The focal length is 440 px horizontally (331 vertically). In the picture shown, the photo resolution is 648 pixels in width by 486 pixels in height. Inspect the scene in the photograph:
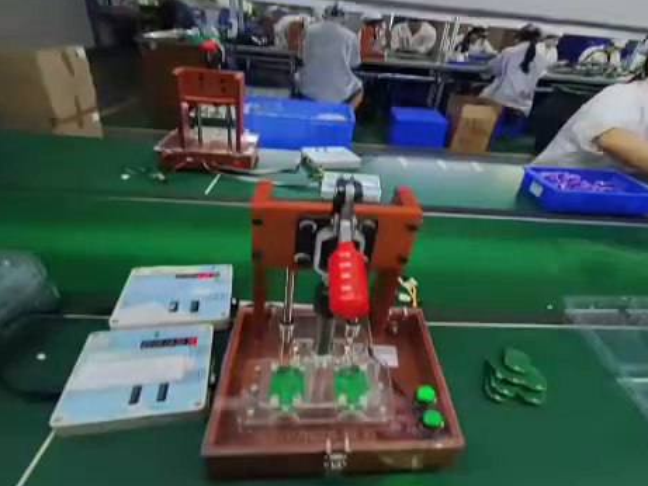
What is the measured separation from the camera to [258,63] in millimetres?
4091

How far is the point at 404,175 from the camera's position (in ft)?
3.659

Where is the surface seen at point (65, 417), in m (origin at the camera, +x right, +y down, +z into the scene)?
(-0.211, 0.188, 0.414)

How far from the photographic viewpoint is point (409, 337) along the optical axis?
482mm

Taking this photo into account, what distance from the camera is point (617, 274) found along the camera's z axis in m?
1.178

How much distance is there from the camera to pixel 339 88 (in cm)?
344.9

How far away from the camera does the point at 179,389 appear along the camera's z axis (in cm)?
43.6

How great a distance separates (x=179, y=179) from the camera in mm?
1265

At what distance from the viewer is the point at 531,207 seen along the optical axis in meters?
0.975

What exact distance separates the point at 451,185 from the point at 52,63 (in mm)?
2033

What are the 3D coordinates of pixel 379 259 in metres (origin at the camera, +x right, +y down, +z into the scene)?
(0.046, 0.016, 0.344)

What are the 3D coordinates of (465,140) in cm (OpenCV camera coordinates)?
(116.1, -110.2, 336.1)

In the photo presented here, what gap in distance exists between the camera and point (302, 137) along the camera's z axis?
1943 millimetres
